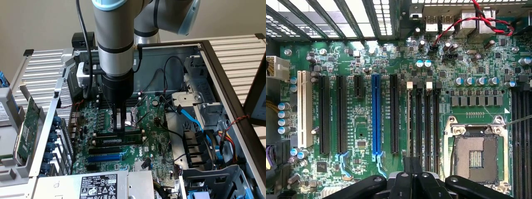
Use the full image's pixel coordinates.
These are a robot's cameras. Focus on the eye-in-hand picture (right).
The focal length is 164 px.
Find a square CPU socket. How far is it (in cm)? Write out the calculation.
Location: (476, 155)
Endpoints: (454, 159), (496, 159)
Size in the image = 496 - 454 = 42 px
Physical size ≈ 5.0 cm
Depth = focal length × physical size / size in the image = 164 × 5.0 / 42 = 19.5 cm
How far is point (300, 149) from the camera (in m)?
0.191
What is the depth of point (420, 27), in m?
0.191
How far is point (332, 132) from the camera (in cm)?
19.3
